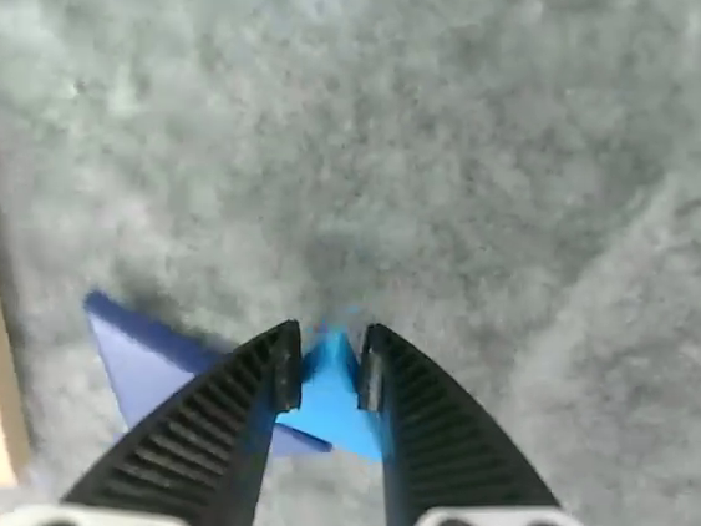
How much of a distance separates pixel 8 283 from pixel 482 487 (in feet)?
0.38

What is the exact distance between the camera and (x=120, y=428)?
0.497 ft

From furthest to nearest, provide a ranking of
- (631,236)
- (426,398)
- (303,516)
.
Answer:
(303,516)
(631,236)
(426,398)

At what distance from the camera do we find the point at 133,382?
0.13 meters

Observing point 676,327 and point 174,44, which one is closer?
point 174,44

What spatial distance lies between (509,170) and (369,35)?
4.0cm

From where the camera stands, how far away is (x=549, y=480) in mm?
154

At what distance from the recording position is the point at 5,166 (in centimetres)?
12.0

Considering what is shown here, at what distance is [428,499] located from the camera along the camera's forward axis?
0.269 ft

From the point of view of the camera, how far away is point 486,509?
0.08 metres

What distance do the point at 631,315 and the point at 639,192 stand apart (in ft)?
0.10

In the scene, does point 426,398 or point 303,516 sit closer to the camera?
point 426,398

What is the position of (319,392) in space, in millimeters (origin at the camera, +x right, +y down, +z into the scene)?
(-7, 28, 125)

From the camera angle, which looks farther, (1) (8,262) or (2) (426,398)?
(1) (8,262)

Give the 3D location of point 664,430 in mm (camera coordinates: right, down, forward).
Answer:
(78, 42, 146)

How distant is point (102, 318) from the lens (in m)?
0.13

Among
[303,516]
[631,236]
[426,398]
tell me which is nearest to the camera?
[426,398]

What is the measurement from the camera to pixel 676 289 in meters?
0.13

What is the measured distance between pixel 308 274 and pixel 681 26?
88 mm

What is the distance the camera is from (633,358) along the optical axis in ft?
0.45

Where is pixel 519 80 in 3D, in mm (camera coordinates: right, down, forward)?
(33, -35, 111)

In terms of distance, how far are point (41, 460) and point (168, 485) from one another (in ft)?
0.33

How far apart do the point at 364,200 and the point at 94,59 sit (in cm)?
6.1
